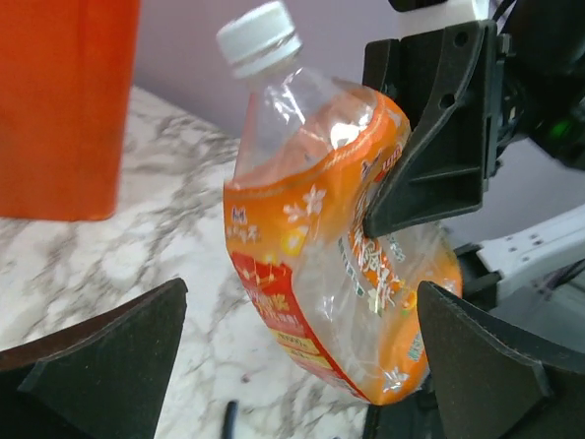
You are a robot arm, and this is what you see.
how far is the orange bin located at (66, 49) in front of gripper along the direction its pointing
I need it in inches. 10.3
Does the orange bin lie left or right of the jaws? left
